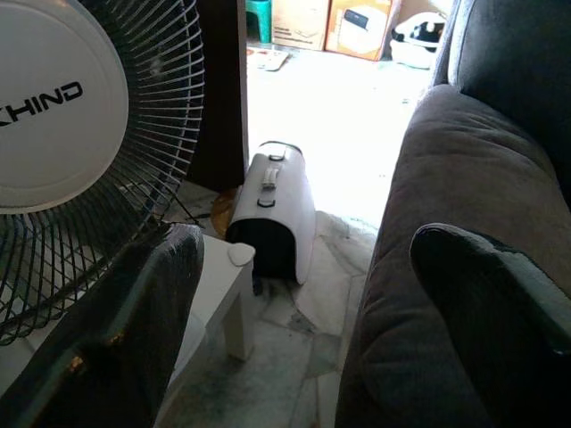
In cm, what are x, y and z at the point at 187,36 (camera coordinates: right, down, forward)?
(-7.9, -14.1, 28.7)

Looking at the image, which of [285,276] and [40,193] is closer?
[40,193]

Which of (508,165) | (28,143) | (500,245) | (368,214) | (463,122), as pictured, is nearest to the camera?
(500,245)

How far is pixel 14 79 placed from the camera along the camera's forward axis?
152 mm

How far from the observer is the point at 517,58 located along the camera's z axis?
0.600 meters

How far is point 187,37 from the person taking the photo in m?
0.288

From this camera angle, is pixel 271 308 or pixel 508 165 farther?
pixel 271 308

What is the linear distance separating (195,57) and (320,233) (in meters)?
0.880

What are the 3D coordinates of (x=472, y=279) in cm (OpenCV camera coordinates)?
(4.0, 1.5, 7.7)

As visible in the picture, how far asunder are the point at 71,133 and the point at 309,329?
81.6cm

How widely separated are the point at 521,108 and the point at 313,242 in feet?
2.150

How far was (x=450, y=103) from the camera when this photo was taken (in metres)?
0.653

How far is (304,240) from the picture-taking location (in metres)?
0.925

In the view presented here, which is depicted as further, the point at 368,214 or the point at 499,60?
the point at 368,214

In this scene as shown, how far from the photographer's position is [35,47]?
0.511ft

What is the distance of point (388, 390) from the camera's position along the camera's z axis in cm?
28.9

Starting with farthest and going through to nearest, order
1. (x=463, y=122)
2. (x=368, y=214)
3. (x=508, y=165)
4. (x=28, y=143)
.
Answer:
(x=368, y=214)
(x=463, y=122)
(x=508, y=165)
(x=28, y=143)

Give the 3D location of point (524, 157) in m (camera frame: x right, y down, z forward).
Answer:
(0.357, -0.082, 0.537)

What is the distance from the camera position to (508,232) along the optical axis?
1.214 feet

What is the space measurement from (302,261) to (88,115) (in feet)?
2.610

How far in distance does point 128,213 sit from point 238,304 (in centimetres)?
42.5

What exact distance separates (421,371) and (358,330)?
0.258 feet

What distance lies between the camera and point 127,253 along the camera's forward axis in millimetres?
76
